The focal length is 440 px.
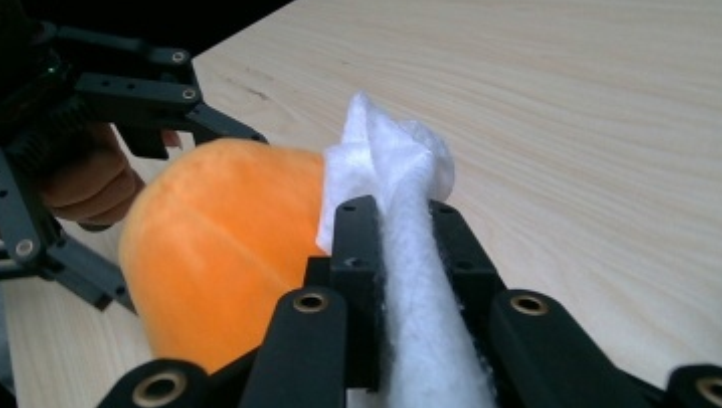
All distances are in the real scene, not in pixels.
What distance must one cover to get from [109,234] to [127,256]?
247 millimetres

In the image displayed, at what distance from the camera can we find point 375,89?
1.246 feet

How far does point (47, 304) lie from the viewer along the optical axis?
11.44 inches

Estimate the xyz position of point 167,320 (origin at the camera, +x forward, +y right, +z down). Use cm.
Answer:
(10.2, -4.6, 2.8)

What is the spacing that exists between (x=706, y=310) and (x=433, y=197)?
0.466ft

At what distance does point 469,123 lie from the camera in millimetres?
312

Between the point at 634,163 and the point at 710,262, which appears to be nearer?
the point at 710,262

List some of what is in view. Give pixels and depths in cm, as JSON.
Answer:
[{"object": "folded white wipe", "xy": [397, 161], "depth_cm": 13.3}]

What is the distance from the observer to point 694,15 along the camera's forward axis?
335 mm

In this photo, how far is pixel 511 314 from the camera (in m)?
0.067

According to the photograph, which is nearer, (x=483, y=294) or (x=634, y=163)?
(x=483, y=294)

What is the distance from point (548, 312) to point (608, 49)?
33.6cm

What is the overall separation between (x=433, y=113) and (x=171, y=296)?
0.874 feet

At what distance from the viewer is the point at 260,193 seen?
0.116m

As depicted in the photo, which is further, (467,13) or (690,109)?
(467,13)

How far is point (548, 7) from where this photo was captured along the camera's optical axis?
40.4cm

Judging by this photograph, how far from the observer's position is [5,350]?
121.0cm

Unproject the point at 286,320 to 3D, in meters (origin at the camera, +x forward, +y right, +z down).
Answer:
(0.064, -0.011, 0.017)
